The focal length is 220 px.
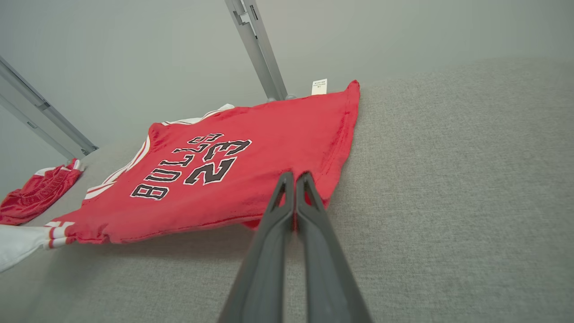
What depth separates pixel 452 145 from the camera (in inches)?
8.59

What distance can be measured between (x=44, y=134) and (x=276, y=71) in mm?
1112

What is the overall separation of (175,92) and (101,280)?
2.356ft

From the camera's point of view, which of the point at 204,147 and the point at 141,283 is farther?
the point at 204,147

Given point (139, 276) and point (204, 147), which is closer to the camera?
point (139, 276)

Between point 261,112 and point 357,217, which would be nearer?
point 357,217

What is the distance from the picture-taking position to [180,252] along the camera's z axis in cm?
22.8

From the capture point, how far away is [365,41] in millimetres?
583

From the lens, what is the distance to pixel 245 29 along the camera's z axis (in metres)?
0.622

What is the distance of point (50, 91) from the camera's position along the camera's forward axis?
0.907 m

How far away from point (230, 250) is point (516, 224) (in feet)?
0.753

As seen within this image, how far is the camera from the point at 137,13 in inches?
24.93

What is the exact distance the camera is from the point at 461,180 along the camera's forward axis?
189mm

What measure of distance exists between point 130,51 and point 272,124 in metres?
0.706

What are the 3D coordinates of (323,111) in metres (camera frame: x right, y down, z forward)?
(0.054, -0.072, 0.321)

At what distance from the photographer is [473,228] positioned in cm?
15.9

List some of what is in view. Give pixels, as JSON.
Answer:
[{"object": "garment", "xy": [233, 174]}]

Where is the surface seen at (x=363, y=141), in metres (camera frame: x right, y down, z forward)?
(0.090, -0.023, 0.260)
